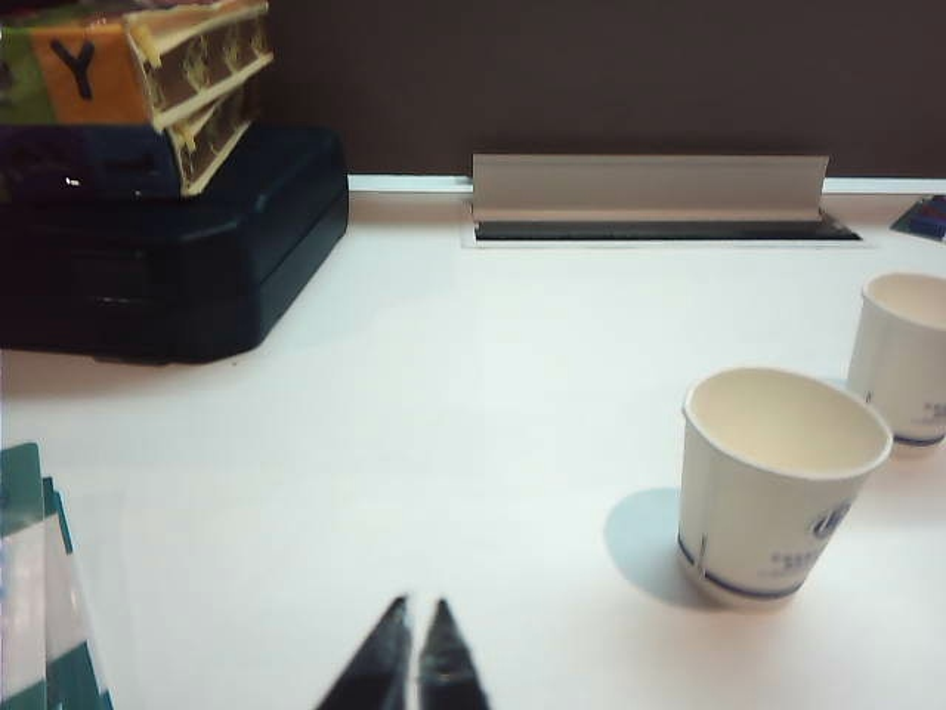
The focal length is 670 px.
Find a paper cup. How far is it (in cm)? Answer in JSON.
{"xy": [784, 447], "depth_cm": 30.0}
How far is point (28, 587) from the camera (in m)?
0.25
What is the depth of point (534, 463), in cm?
36.4
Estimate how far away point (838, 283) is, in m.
0.57
